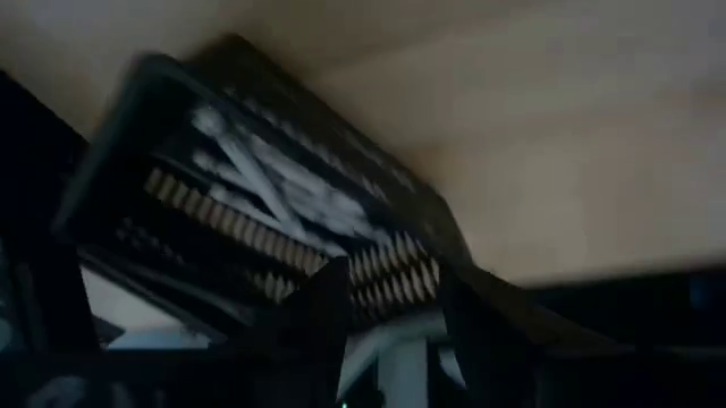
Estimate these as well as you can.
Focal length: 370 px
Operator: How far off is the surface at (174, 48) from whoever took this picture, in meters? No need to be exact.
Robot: Maybe 0.14 m.
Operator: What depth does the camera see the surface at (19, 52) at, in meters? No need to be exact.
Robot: Around 0.15 m.
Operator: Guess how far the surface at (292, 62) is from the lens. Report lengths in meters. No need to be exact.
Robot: About 0.15 m.
